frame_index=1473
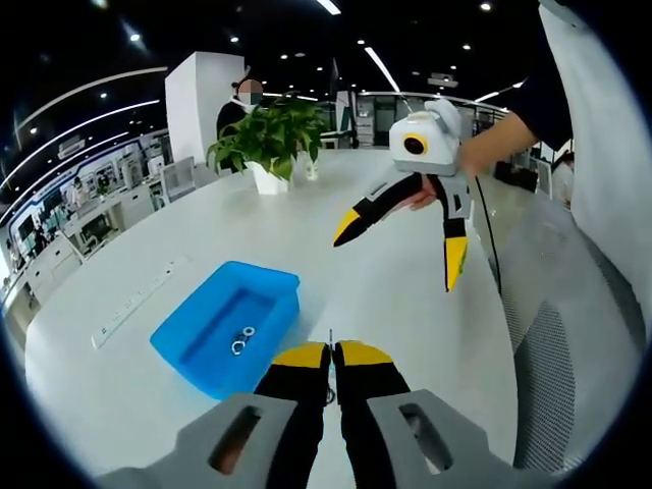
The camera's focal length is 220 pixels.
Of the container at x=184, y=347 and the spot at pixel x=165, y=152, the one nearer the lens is the container at x=184, y=347.
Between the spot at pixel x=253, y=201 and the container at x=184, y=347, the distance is fifty-four centimetres.
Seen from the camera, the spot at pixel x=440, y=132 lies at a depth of seventeen centimetres.
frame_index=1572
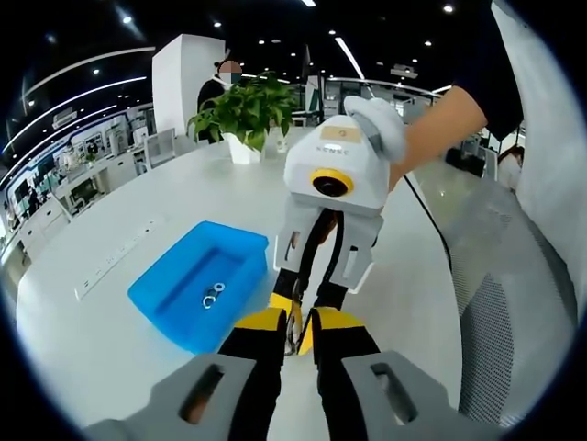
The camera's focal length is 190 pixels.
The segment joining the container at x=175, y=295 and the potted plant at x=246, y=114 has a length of fifty-four centimetres.
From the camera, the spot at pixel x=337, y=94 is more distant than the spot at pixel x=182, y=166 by four hundred twenty-six centimetres.
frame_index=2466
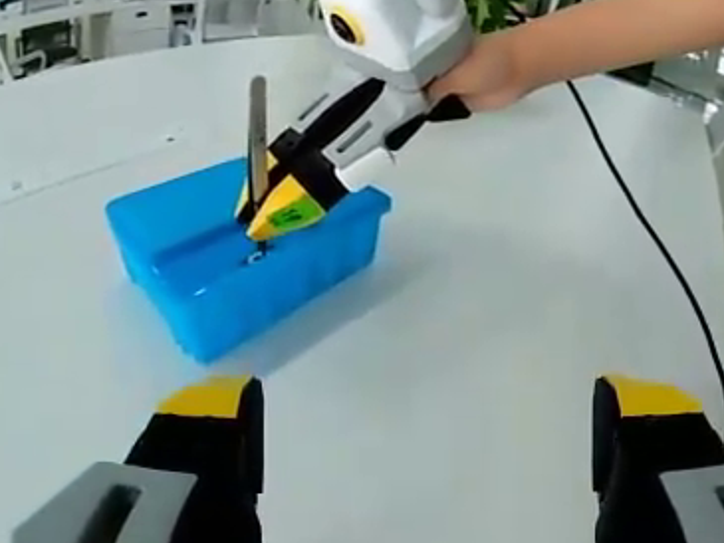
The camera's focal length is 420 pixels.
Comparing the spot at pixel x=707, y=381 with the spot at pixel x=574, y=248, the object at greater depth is the spot at pixel x=574, y=248.
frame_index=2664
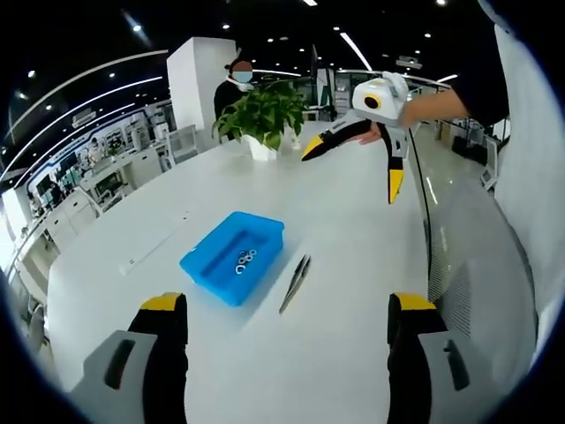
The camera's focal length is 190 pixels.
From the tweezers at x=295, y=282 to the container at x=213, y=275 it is fifteen centimetres.
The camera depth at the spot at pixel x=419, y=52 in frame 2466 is twenty centimetres.
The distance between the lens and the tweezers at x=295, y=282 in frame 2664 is twenty-nine centimetres.
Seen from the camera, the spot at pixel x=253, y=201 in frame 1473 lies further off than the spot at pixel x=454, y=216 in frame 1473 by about forty-seven centimetres.
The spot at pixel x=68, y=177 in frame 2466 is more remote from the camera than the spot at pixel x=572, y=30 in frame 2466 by fifteen centimetres.
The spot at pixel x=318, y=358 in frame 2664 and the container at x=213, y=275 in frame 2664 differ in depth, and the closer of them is the spot at pixel x=318, y=358 in frame 2664.
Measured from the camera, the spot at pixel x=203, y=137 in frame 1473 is two hundred thirty centimetres away.
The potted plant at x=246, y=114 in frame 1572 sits fifty-three centimetres from the camera.
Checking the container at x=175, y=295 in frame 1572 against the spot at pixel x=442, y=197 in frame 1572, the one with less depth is the container at x=175, y=295 in frame 1572.
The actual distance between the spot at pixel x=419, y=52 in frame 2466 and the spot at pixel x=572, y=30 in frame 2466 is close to ten centimetres.
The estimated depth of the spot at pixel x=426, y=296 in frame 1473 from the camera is twenty-seven centimetres.
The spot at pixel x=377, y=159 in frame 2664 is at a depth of seventy-one centimetres.
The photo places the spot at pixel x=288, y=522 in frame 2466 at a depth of sixteen centimetres.
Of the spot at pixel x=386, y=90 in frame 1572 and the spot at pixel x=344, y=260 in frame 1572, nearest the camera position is the spot at pixel x=344, y=260 in frame 1572.
